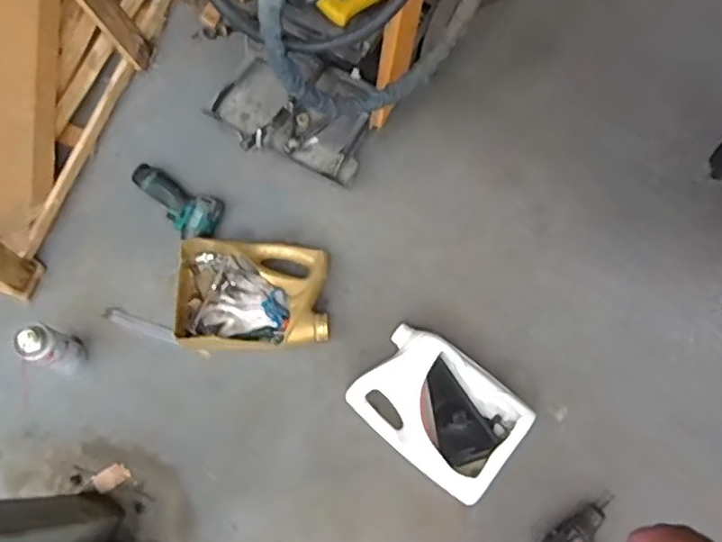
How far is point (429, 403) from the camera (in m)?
1.151
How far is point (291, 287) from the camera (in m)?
1.220
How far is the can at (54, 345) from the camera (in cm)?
119.1
